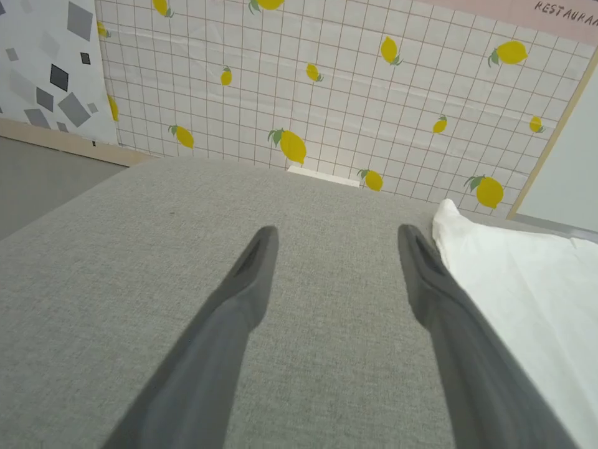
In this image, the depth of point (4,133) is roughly 114 centimetres.
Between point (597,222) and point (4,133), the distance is 215 centimetres.
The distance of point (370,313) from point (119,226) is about 23 centimetres.
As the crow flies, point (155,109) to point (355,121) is 61 centimetres.
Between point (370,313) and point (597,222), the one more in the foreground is point (370,313).
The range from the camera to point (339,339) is 20 centimetres.
